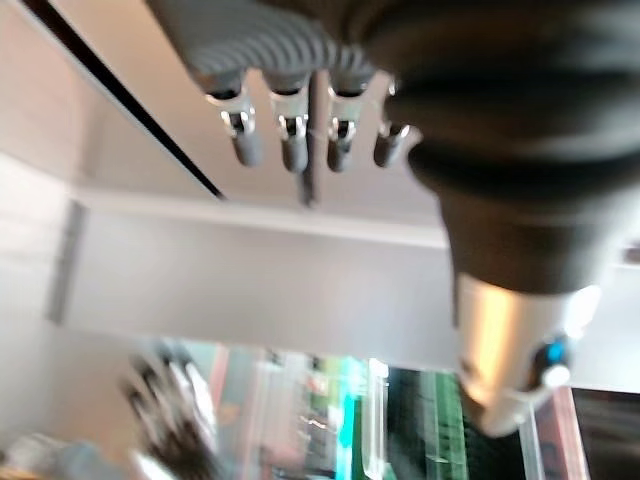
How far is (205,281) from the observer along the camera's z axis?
0.845 m

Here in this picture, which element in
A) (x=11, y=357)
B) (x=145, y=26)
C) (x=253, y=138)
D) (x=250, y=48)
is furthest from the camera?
(x=11, y=357)

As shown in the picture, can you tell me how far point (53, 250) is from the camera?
89.0cm

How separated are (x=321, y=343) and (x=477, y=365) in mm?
739

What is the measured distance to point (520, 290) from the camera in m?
0.069

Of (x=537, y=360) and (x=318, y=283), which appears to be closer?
(x=537, y=360)

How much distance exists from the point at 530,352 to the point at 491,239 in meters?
0.036

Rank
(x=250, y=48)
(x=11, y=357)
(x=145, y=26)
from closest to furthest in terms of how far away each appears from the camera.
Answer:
(x=250, y=48)
(x=145, y=26)
(x=11, y=357)

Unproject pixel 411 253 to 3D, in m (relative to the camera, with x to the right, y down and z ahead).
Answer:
(0.215, -0.011, 0.794)

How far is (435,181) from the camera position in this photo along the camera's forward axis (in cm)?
6.5

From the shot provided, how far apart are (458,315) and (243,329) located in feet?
2.622

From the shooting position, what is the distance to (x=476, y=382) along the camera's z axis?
0.325ft

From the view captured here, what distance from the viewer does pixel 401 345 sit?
30.88 inches

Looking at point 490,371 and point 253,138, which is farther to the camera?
point 253,138

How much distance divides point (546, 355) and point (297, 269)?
0.753 m

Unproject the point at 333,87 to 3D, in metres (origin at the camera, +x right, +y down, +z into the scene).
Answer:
(0.003, -0.067, 0.123)

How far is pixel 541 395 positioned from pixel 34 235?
1126 millimetres

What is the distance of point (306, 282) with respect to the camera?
817 mm

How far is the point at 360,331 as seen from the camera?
79.8 centimetres

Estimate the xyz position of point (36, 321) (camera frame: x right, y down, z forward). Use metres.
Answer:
(-0.797, 0.175, 0.856)

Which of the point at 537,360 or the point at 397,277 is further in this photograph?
the point at 397,277

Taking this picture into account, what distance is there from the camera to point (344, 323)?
803 mm

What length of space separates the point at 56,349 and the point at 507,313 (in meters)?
1.205
